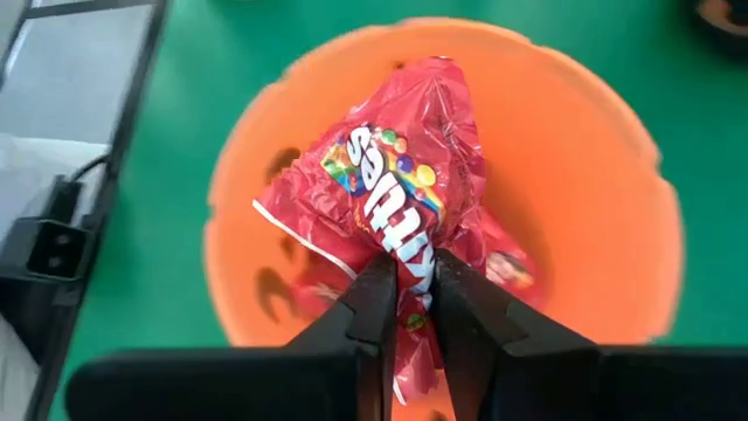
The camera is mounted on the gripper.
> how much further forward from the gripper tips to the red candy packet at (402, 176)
About 0.6 centimeters along the axis.
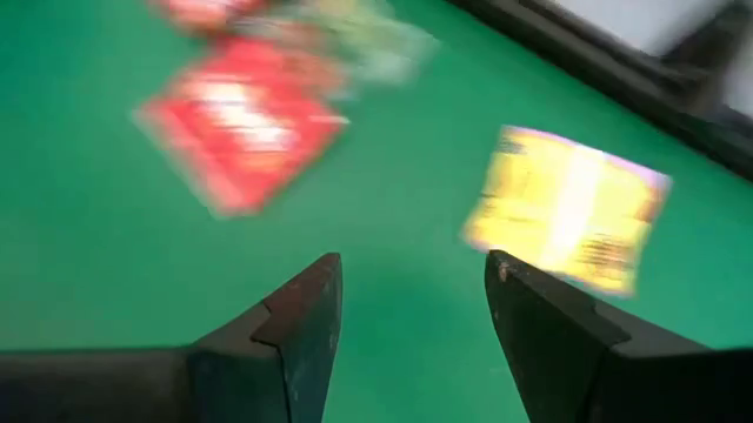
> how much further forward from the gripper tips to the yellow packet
About 9.5 centimeters along the axis.
